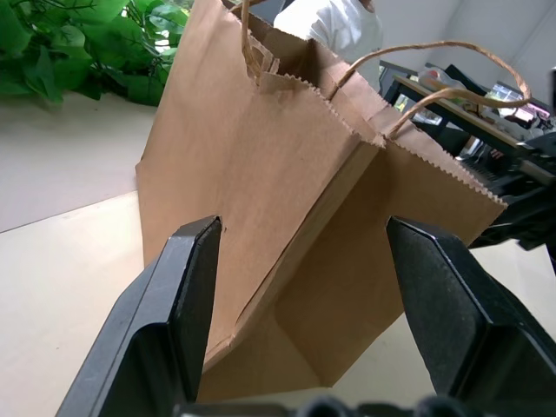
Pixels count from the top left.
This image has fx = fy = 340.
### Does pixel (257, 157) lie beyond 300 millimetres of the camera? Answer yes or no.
no

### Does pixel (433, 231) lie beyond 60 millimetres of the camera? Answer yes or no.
yes

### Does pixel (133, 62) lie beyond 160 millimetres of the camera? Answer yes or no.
yes

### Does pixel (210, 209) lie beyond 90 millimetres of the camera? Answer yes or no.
yes

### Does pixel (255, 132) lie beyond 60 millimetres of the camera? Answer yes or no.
yes

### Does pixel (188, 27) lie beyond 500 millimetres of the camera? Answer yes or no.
no

